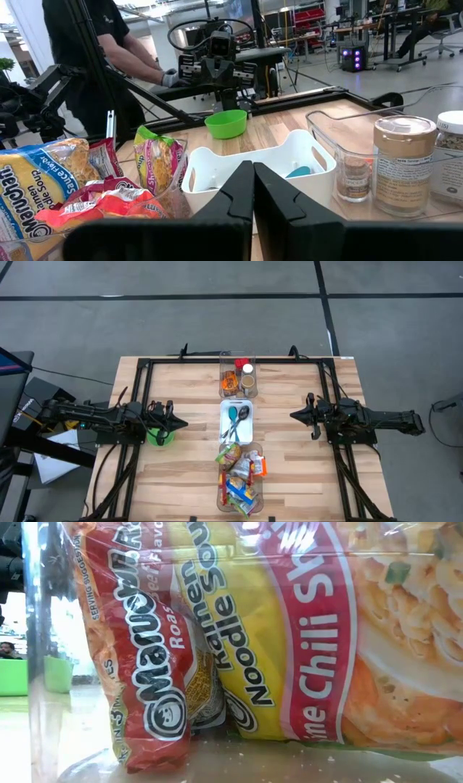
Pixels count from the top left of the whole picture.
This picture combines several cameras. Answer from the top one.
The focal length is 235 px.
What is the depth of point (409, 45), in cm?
398.6
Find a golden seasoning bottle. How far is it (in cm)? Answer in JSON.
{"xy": [401, 167], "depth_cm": 26.3}
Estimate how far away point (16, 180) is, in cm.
28.1
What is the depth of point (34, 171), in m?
0.291
